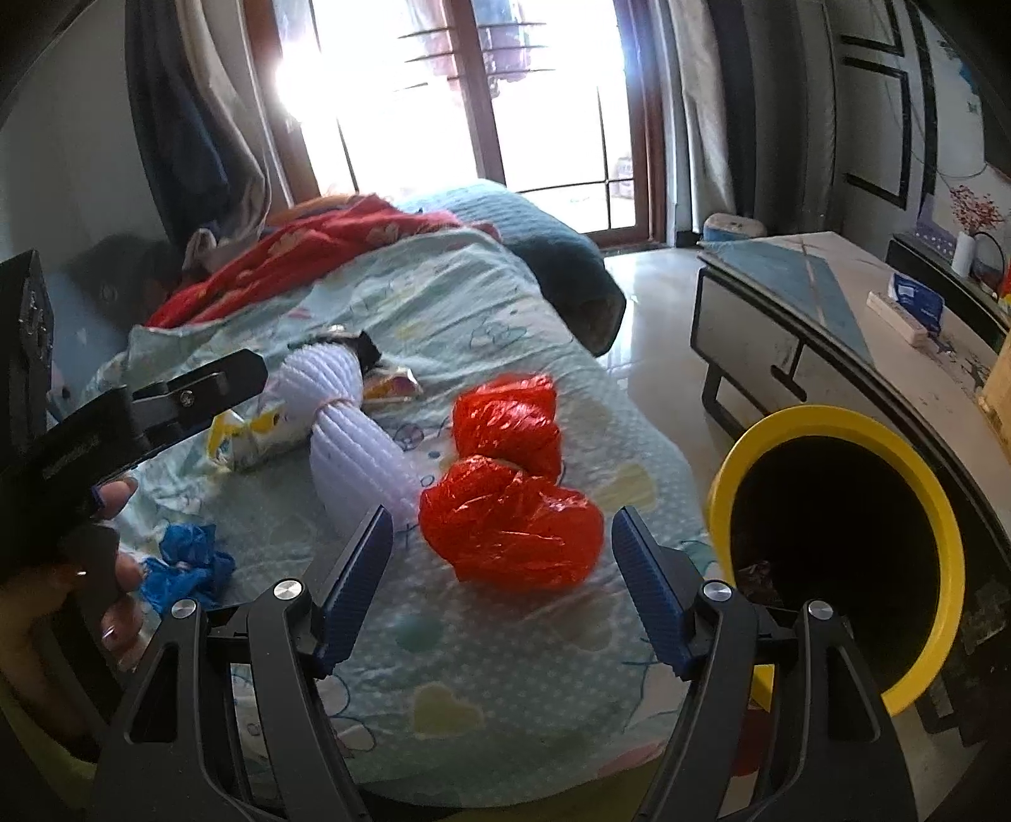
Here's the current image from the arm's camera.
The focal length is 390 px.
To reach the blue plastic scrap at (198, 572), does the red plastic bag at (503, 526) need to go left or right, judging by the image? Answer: left
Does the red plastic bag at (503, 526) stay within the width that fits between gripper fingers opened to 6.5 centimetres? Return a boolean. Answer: true
